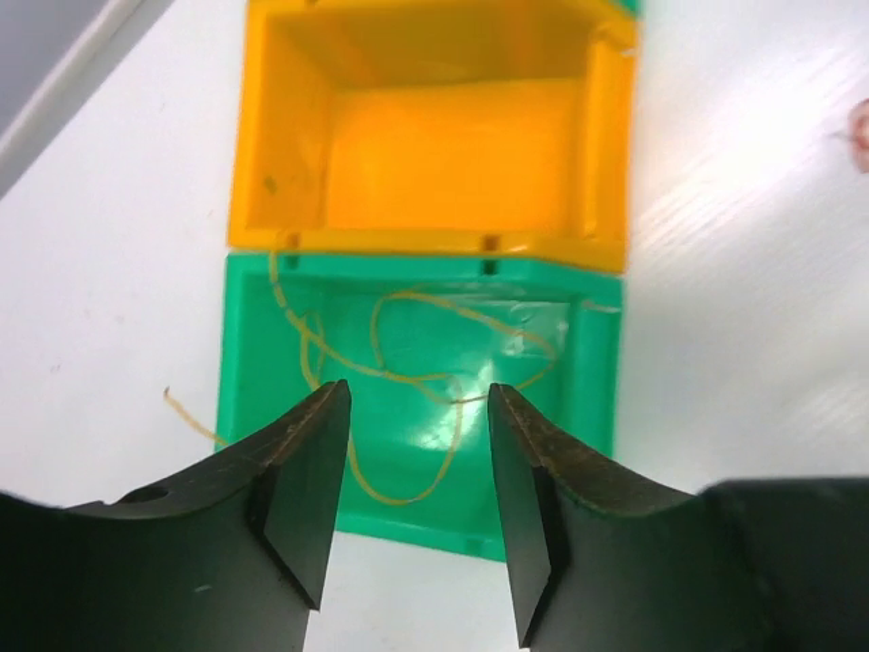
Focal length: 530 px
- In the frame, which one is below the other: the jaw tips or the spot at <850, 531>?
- The spot at <850, 531>.
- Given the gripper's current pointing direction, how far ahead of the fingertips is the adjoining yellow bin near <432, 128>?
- Approximately 196 mm.
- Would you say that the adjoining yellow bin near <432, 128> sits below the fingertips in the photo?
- No.
